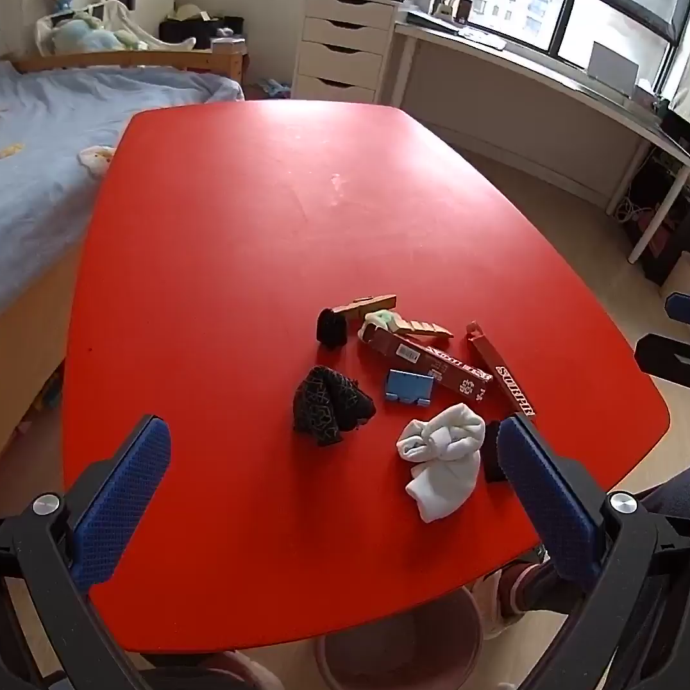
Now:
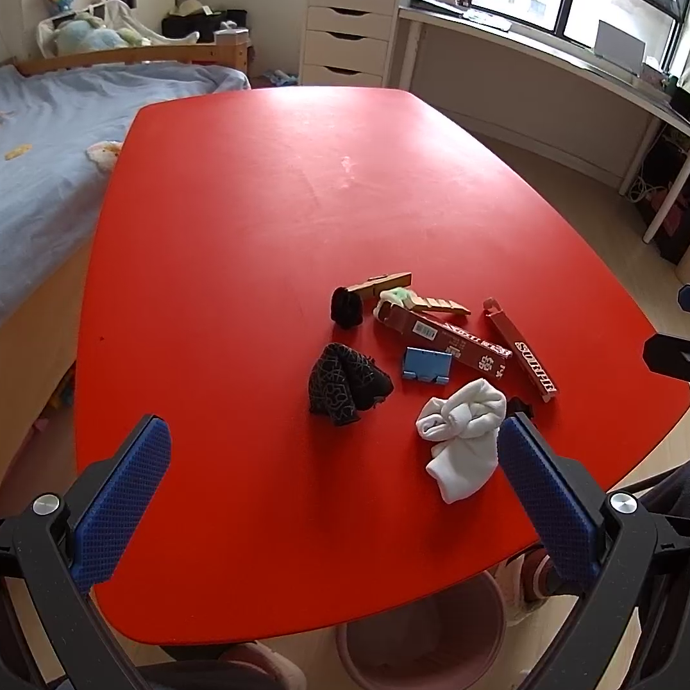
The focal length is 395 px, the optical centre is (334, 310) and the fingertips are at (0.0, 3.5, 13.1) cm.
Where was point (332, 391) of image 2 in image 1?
[316, 412]
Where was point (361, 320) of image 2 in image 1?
[346, 341]
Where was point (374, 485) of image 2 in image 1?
[356, 504]
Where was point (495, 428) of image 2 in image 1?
[474, 450]
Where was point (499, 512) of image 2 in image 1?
[477, 530]
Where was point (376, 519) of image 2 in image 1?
[357, 537]
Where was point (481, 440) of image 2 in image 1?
[461, 462]
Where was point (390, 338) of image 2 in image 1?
[374, 360]
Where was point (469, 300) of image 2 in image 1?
[452, 324]
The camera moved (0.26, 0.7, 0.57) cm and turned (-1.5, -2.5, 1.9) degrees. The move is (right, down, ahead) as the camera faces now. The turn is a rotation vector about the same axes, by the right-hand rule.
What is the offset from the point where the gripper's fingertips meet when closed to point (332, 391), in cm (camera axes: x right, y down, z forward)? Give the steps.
Match in image 1: (316, 412)
Lens distortion: too large to triangulate
Depth by eye ≈ 20.0 cm
Right of the camera = (x - centre x) * depth / focal length = (332 - 334) * 20.0 / 395 = -0.1 cm
Down from the camera = (y - centre y) * depth / focal length = (391 - 310) * 20.0 / 395 = 4.1 cm
From the fingertips = (right, down, depth) - fingertips = (-0.1, 4.1, 20.0) - (0.0, 3.5, 13.1) = (-0.1, 0.6, 6.9) cm
Is that point where the fingertips would close? no
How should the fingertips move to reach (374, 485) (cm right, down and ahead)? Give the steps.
Match in image 1: (356, 504)
Lens distortion: too large to triangulate
Depth by eye ≈ 21.0 cm
Right of the camera ≈ 2.3 cm
Down from the camera ≈ 10.0 cm
From the fingertips = (right, down, depth) - fingertips = (2.3, 10.0, 21.0) - (0.0, 3.5, 13.1) = (2.3, 6.5, 7.9) cm
Is that point where the fingertips would close? no
